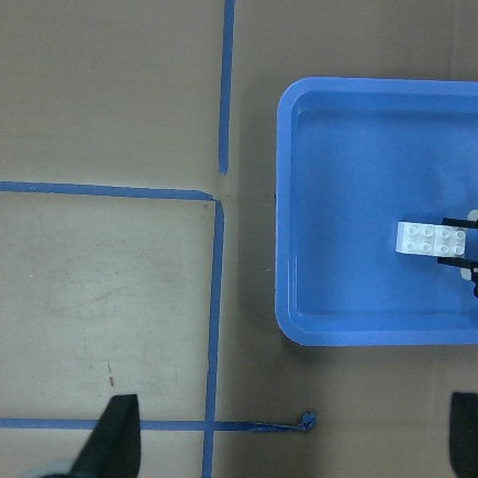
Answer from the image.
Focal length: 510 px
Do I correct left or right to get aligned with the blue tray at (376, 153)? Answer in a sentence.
Relative to the gripper, the blue tray at (376, 153) is on the right.

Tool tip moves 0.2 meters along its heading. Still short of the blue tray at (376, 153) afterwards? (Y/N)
Y.

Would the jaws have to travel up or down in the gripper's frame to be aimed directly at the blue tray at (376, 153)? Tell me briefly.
Go up.

